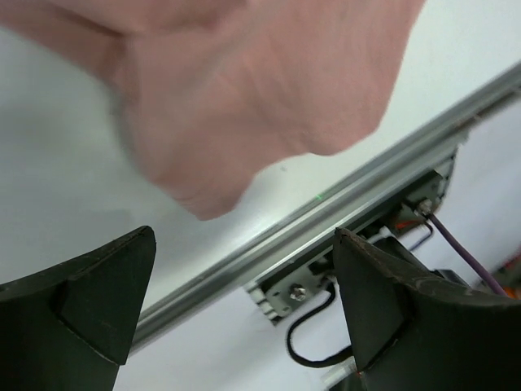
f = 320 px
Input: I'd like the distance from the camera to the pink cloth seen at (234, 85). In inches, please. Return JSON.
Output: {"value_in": 5.7}
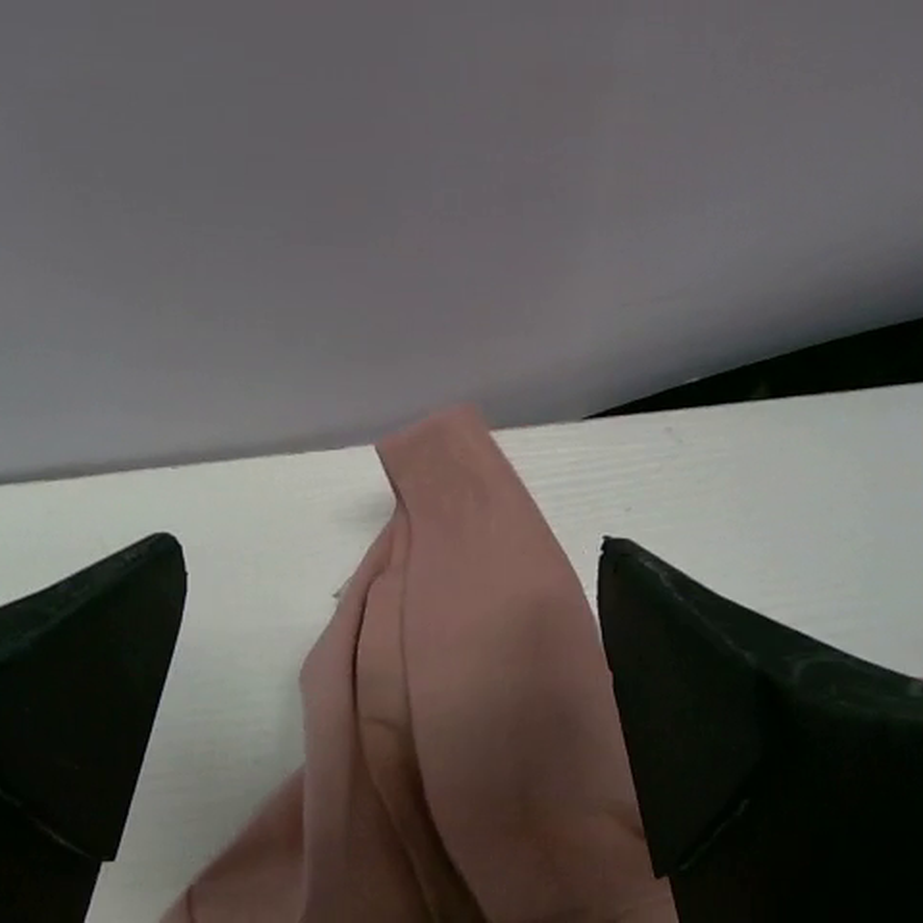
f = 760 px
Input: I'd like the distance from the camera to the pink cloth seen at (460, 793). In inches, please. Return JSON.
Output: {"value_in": 7.0}
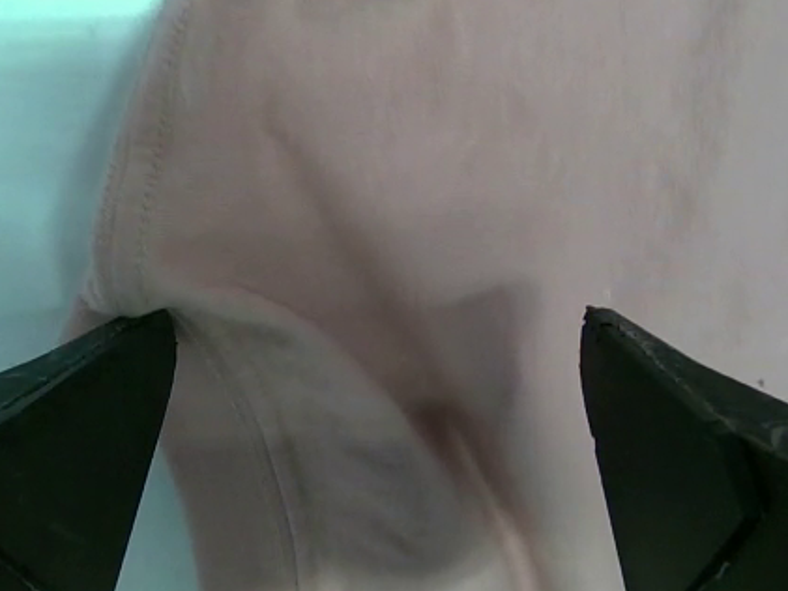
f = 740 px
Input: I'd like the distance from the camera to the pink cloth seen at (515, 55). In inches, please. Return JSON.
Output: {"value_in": 6.4}
